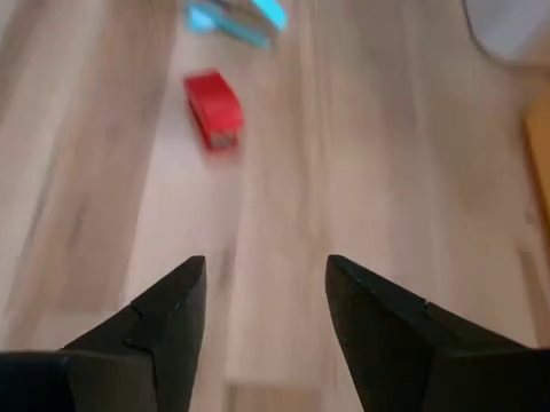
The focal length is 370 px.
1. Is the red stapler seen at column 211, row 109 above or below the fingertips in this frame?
above
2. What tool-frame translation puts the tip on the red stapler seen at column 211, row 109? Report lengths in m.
0.022 m to the left / 0.038 m up / 0.072 m forward
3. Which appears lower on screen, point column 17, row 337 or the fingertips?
point column 17, row 337
